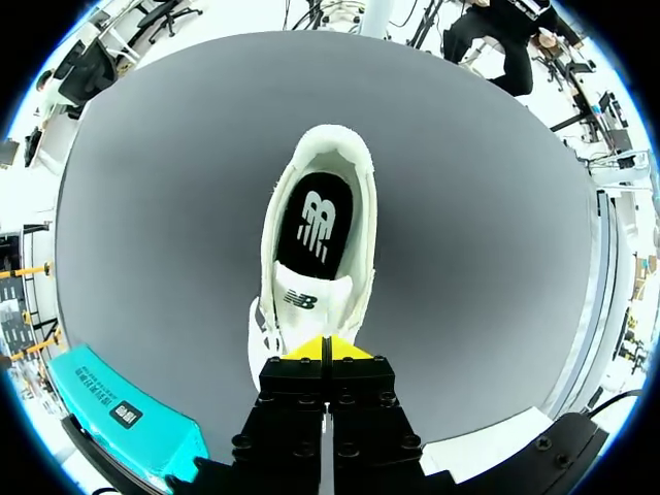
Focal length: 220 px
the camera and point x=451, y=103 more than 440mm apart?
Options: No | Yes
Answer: No
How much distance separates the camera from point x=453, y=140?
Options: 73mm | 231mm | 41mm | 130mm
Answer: 231mm
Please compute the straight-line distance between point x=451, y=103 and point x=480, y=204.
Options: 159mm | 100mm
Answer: 159mm
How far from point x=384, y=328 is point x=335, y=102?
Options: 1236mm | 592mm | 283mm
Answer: 283mm
